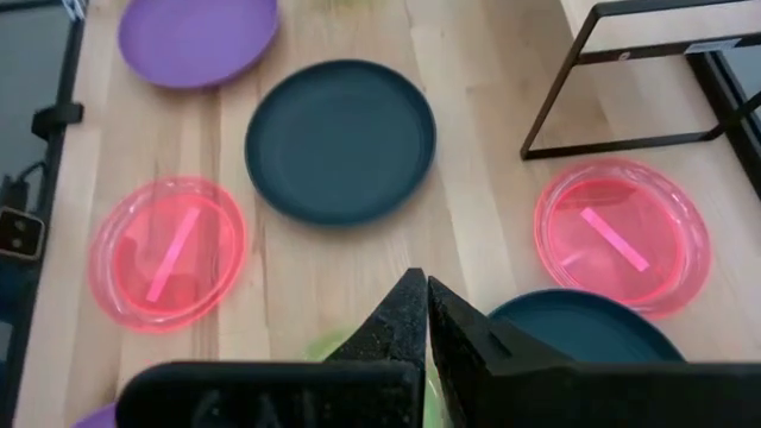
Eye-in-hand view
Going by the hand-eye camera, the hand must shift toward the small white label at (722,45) up.
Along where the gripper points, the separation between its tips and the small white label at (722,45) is 20.1 centimetres.
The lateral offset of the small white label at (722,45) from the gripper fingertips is 23.0 centimetres right.
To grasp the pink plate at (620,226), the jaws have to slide right.
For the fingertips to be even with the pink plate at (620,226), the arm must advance 25.0 centimetres.
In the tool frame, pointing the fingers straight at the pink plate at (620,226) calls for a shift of 21.9 centimetres right and 8.4 centimetres down.
